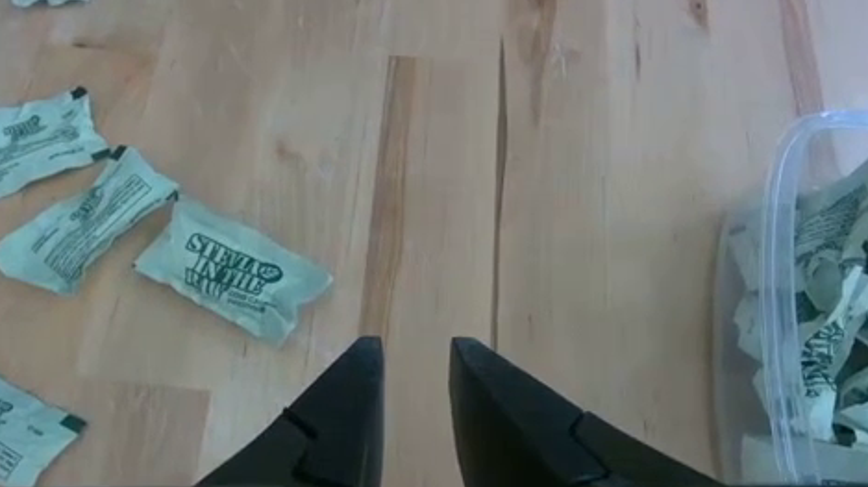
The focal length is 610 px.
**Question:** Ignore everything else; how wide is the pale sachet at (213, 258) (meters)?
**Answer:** That'd be about 0.029 m.

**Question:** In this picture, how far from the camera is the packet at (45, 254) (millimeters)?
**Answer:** Looks like 195 mm.

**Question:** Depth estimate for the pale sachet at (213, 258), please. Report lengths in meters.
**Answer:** Roughly 0.196 m from the viewpoint.

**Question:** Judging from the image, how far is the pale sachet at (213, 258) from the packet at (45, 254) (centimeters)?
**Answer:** That's roughly 5.5 cm.

